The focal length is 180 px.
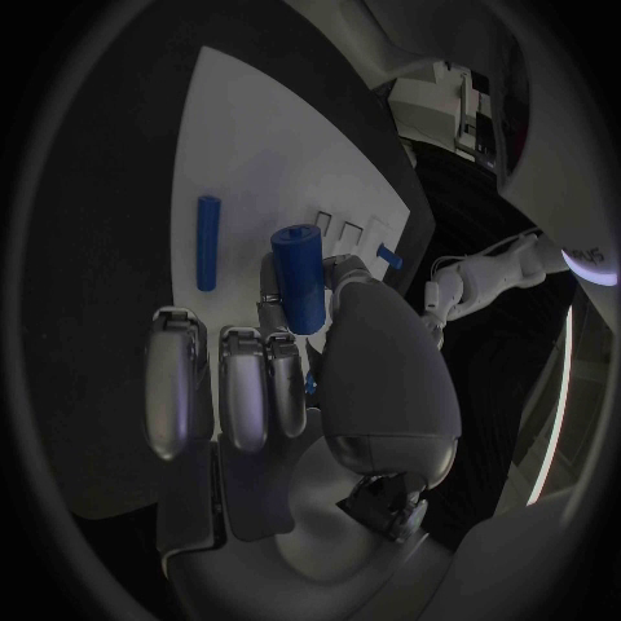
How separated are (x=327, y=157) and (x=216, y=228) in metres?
0.12

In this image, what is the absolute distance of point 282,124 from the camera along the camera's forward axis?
0.10 metres

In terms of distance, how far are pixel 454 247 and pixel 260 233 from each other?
1.38 meters

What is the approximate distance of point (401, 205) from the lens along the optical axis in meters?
0.28

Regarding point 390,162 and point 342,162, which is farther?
point 390,162

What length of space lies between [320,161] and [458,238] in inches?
52.33

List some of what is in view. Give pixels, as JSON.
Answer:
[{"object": "blue cylinder", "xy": [299, 278]}]

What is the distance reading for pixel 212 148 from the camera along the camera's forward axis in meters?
0.09

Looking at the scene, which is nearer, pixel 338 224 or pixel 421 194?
pixel 338 224

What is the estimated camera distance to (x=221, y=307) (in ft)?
0.49

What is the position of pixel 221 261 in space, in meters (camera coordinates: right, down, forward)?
(-0.068, -0.031, 0.131)

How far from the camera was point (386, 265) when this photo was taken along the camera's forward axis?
1.127ft

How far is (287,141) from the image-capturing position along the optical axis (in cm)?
11.4

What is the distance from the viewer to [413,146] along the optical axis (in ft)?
3.24

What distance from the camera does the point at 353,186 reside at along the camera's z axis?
182mm

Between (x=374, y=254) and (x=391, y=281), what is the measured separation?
17.4 centimetres

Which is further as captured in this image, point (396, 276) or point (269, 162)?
point (396, 276)

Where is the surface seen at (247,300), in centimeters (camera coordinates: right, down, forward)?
(-5.7, -0.7, 16.6)
